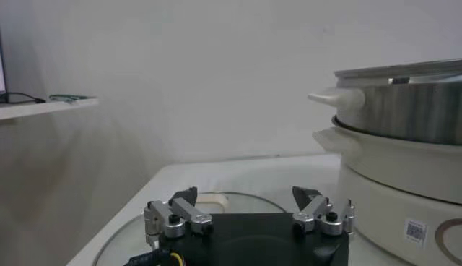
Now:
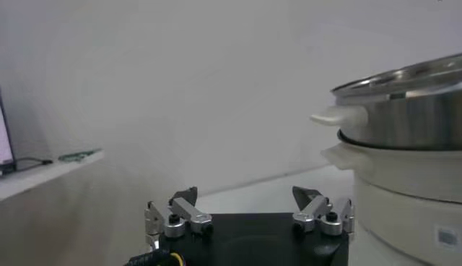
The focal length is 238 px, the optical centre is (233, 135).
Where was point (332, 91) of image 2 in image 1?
[335, 72]
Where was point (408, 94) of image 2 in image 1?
[411, 80]
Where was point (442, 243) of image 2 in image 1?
[409, 237]
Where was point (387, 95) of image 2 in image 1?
[389, 79]
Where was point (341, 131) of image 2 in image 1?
[336, 116]
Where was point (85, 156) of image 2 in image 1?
[77, 99]
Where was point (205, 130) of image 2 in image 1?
[203, 97]
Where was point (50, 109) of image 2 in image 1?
[50, 48]
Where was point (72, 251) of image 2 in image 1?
[56, 193]
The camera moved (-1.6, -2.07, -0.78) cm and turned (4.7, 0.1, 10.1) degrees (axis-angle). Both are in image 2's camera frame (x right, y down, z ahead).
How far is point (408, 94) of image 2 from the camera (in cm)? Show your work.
In image 1: (411, 80)
Lens distortion: small
Without the rotation = (411, 80) rotated by (-4.7, -0.1, -10.1) degrees = (396, 71)
Parallax in y = 71 - 94 = -23 px
Pixels from centre = 71 - 135 = -64 px
Depth = (focal length × move down - pixels from centre × move ahead) / parallax = (238 × (-2.07) - (-64) × (-0.78)) / (-23) = (-492.66 - 49.92) / (-23) = -542.58 / (-23) = 23.6 cm
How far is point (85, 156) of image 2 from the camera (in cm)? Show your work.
In image 1: (77, 99)
Lens distortion: small
Without the rotation = (77, 99) rotated by (-4.7, -0.1, -10.1) degrees = (75, 146)
Parallax in x = 75 - 85 = -10 px
Pixels from centre = 75 - 233 = -158 px
Depth = (focal length × move right - pixels from centre × move ahead) / parallax = (238 × (-1.6) - (-158) × (-0.78)) / (-10) = (-380.8 - 123.24) / (-10) = -504.04 / (-10) = 50.4 cm
